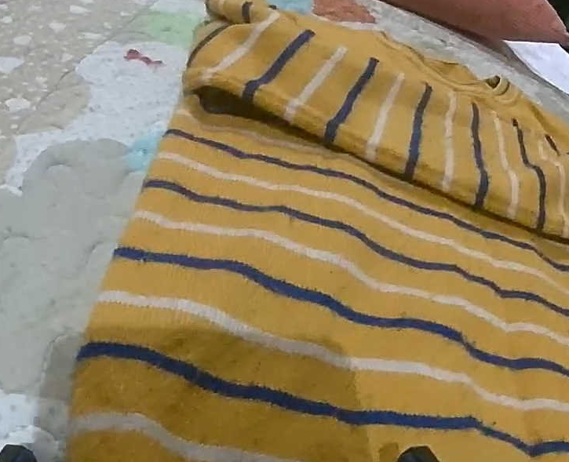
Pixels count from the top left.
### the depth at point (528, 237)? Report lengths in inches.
Looking through the camera, point (528, 237) is about 9.8 inches away.

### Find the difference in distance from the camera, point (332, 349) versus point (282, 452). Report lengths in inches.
Taking point (282, 452) as the reference, point (332, 349) is farther away by 1.3 inches.

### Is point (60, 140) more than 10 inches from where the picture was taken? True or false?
false

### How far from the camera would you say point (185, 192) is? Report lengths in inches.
The camera sees point (185, 192) at a depth of 7.2 inches.

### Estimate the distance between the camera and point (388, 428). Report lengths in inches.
Looking through the camera, point (388, 428) is about 5.1 inches away.

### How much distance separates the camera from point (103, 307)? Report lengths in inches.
From the look of it, point (103, 307) is 5.1 inches from the camera.

